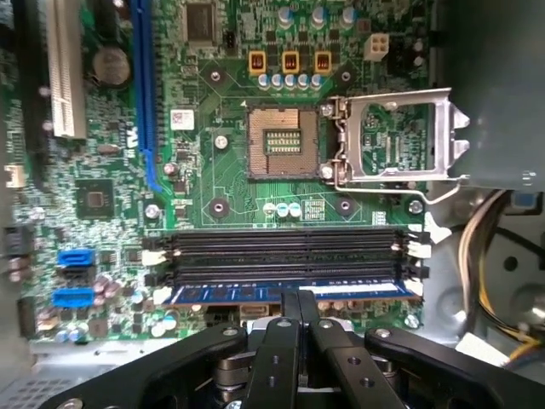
Moving the ram over to the green motherboard at (220,169) requires a horizontal shift in the frame to the left.
If the robot picked up the green motherboard at (220,169), it would carry it to the white end latches by moving it to the right in the frame.
Given the location of the processor socket at (281,141), the move that brings the white end latches at (415,244) there in camera terms is 8 centimeters to the left, 6 centimeters up and 0 centimeters forward.
